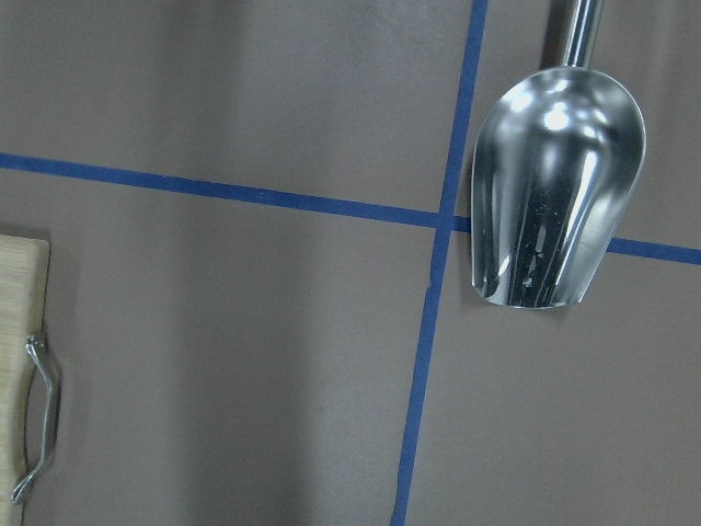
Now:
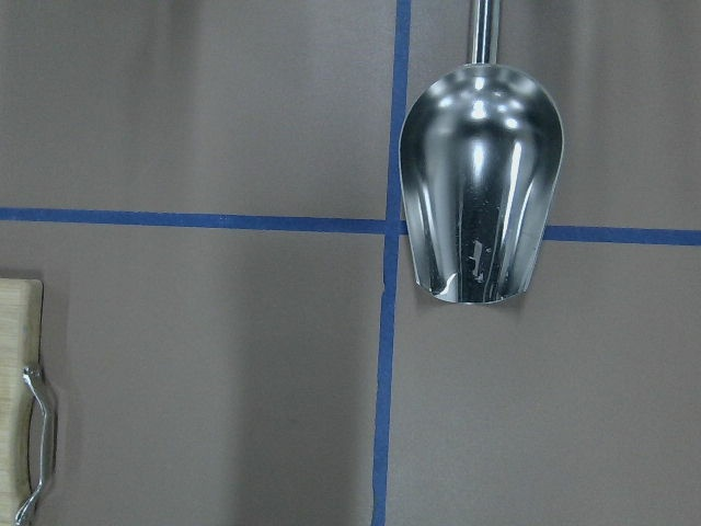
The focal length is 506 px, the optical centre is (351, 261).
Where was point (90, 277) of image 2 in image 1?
[106, 243]
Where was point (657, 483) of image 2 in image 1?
[667, 488]
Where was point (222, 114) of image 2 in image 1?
[271, 79]
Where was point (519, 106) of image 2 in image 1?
[601, 115]
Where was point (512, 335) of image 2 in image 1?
[551, 341]
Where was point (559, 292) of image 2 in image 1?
[601, 302]
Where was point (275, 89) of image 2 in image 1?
[332, 58]
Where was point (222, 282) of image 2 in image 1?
[257, 261]
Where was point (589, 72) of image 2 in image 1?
[659, 85]
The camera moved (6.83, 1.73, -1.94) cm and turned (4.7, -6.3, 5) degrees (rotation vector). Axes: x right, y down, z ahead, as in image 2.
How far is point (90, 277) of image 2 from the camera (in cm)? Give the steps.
In image 1: (106, 243)
Lens distortion: small
Corrected for the turn = (106, 243) rotated by (-4.7, 6.3, -5) degrees = (172, 303)
Disparity in x = 172 - 90 = 82 px
Pixels from centre = 172 - 351 = -179 px
Depth = (focal length × move right - pixels from centre × move ahead) / disparity = (506 × 6.83 - (-179) × (-1.94)) / 82 = (3455.98 - 347.26) / 82 = 3108.72 / 82 = 37.9 cm
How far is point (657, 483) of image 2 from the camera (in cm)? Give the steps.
In image 1: (667, 488)
Lens distortion: small
Corrected for the turn = (667, 488) rotated by (-4.7, 6.3, -5) degrees = (790, 527)
Disparity in x = 790 - 657 = 133 px
Pixels from centre = 790 - 351 = 439 px
Depth = (focal length × move right - pixels from centre × move ahead) / disparity = (506 × 6.83 - 439 × (-1.94)) / 133 = (3455.98 - (-851.66)) / 133 = 4307.64 / 133 = 32.4 cm
